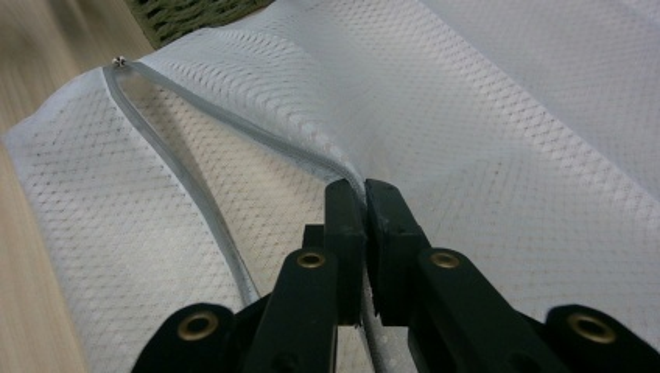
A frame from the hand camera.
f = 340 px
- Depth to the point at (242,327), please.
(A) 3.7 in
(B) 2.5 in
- (B)
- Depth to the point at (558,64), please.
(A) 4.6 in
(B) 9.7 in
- (B)
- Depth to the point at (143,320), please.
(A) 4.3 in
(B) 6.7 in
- (B)
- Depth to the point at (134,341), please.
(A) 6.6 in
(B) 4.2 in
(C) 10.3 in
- (A)
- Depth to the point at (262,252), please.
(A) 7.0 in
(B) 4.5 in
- (A)
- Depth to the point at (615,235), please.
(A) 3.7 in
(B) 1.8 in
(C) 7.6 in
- (C)
